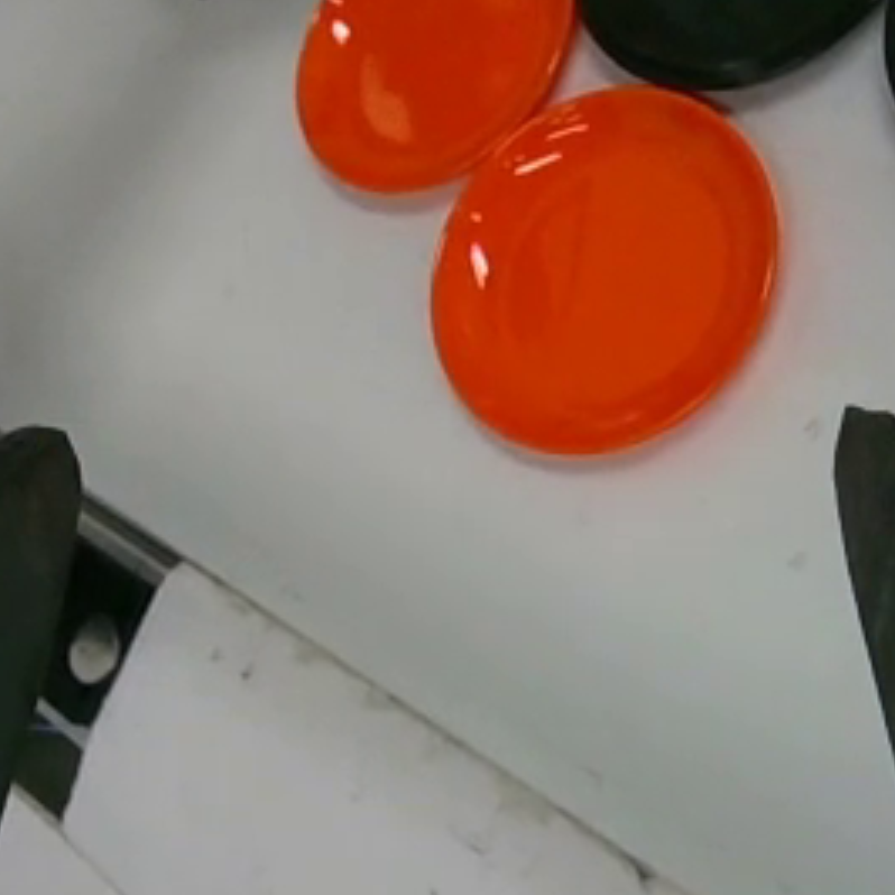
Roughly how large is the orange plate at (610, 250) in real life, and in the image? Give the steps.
Actual span ≈ 14.6 cm
Edge pixels: (605, 92), (605, 449)
Apparent span = 449 - 92 = 357 px
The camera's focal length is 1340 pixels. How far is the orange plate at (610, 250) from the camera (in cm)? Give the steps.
Distance = focal length × actual span / apparent span = 1340 × 14.6 / 357 = 54.8 cm
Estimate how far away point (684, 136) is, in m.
0.520
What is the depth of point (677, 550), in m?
0.478
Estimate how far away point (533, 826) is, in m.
0.471
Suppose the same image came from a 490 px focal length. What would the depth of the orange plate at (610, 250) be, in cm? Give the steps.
Distance = focal length × actual span / apparent span = 490 × 14.6 / 357 = 20.0 cm
